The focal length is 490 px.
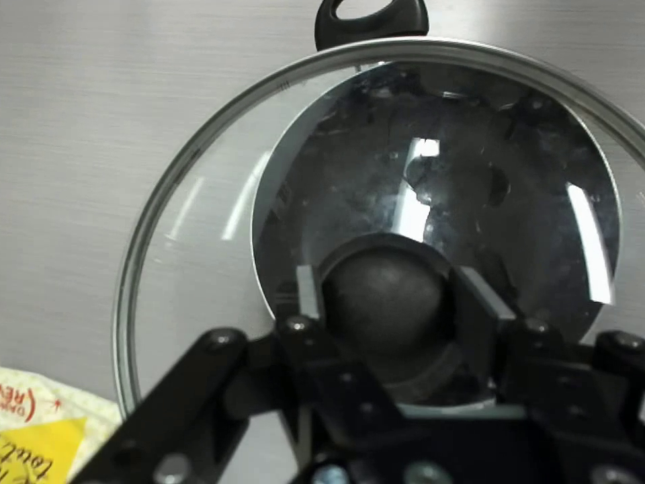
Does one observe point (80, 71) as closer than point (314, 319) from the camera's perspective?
No

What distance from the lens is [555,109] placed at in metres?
0.214

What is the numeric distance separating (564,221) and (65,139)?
0.523m

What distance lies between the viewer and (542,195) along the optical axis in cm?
20.6

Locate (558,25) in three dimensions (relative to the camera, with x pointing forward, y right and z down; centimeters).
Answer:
(44.1, 20.4, -18.7)

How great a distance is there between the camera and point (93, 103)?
1.757 ft

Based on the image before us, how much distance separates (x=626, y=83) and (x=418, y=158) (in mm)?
315

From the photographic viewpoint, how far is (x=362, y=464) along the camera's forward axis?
0.078 meters

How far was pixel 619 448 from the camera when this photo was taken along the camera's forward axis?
8.1cm

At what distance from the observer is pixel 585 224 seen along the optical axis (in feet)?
0.666

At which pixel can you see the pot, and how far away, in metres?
[541, 154], 0.209 metres

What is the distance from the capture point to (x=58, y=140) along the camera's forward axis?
542mm

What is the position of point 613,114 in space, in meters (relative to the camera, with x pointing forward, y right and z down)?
(0.203, 0.115, -0.051)

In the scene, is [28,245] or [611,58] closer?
[611,58]

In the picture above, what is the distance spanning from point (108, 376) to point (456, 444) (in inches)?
19.27

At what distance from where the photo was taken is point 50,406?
501 millimetres

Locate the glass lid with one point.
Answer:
[191,283]

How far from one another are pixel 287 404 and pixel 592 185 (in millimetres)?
158
